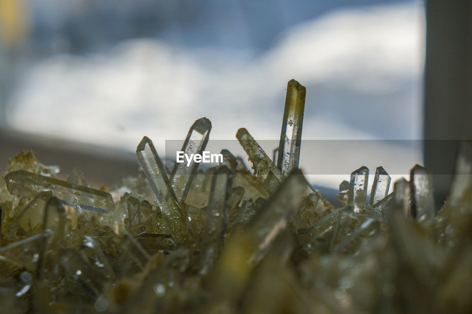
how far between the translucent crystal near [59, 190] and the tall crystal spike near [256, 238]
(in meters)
The 3D distance between the translucent crystal near [59, 190] and the tall crystal spike near [256, 238] comes to 0.053 meters.
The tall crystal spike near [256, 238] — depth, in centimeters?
The distance between the lens and the tall crystal spike near [256, 238] is 5.7 centimeters.
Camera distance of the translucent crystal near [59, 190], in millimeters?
The translucent crystal near [59, 190] has a depth from the camera of 92 millimeters.
